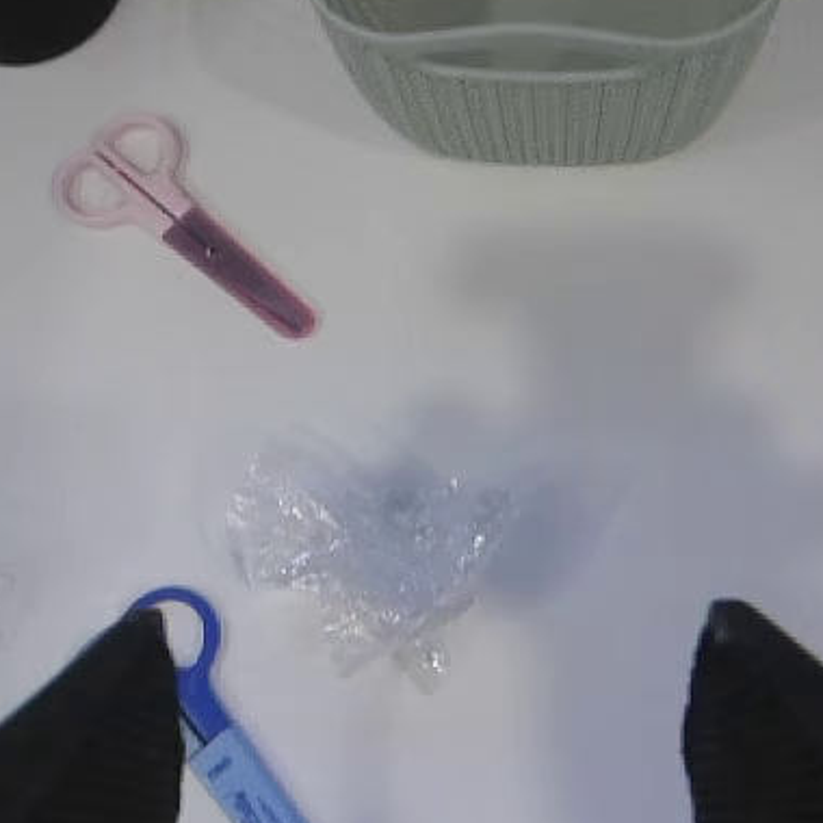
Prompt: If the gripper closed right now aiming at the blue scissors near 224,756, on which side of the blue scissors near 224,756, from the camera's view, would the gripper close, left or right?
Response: right

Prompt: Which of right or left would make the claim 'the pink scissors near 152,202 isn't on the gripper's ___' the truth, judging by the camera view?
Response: right

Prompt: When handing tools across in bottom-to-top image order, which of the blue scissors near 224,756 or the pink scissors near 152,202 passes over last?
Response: the pink scissors

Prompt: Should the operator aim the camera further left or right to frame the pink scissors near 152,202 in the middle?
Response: left

